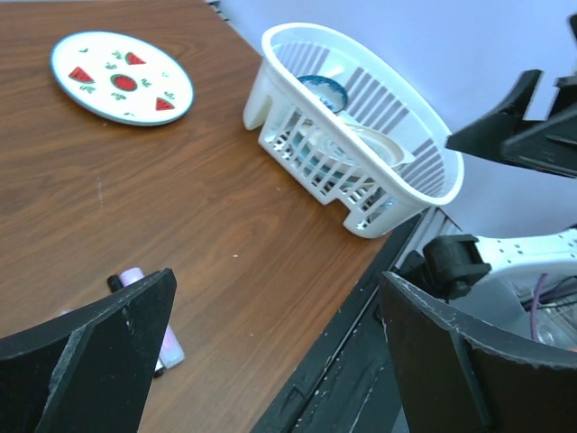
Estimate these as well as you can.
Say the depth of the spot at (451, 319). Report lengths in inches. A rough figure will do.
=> 4 inches.
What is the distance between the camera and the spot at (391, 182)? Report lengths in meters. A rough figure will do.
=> 0.50 meters.
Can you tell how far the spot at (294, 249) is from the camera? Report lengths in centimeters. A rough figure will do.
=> 55 centimeters.
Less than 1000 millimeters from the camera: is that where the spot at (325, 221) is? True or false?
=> True.
